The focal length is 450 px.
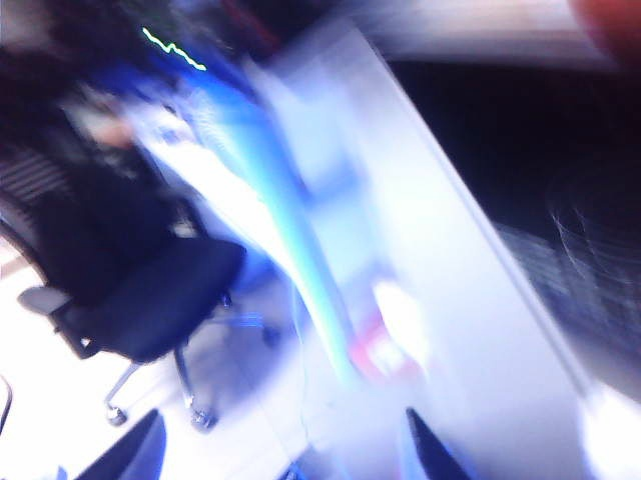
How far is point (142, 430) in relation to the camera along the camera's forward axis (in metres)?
0.09

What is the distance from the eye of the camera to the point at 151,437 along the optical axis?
87mm

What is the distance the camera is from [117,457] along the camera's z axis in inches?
3.15
